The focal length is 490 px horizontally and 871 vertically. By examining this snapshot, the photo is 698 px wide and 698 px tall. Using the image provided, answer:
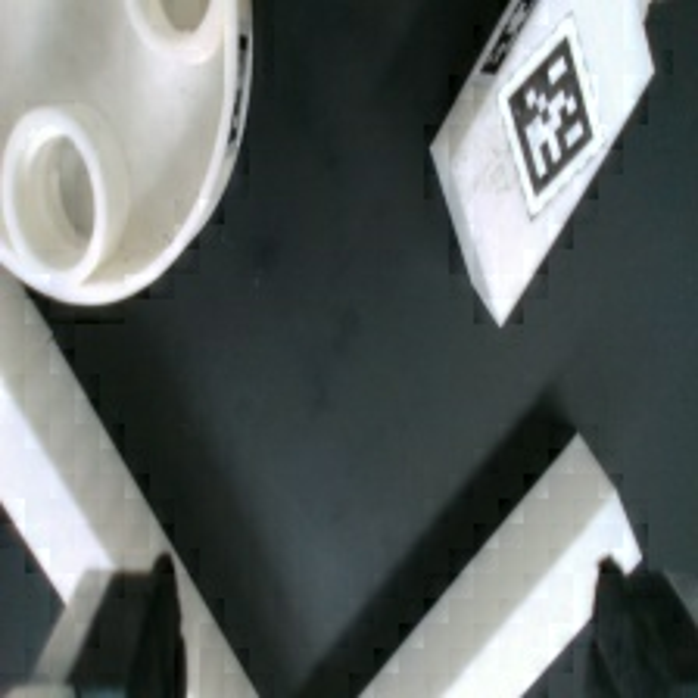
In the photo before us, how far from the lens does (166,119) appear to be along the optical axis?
0.565 feet

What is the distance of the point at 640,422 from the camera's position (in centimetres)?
20.7

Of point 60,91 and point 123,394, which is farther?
point 123,394

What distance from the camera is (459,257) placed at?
19.3 cm

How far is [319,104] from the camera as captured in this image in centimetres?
18.1

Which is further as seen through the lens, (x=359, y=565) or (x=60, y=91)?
(x=359, y=565)

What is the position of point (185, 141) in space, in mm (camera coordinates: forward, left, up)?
(172, 59, 40)

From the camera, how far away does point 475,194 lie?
15.4 centimetres

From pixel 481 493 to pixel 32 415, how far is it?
0.172 m

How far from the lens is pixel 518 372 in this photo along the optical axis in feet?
0.661

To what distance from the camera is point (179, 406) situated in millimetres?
200

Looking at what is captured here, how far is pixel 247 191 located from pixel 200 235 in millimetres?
21

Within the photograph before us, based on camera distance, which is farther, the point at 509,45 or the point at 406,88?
the point at 406,88

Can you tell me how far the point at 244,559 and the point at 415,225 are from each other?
108mm

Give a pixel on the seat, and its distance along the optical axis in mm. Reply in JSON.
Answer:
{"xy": [110, 157], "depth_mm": 164}

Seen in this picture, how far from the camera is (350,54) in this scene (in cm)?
17.9

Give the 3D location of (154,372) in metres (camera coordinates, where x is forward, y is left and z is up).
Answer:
(0.197, 0.080, -0.006)

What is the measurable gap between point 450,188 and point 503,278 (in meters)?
0.027
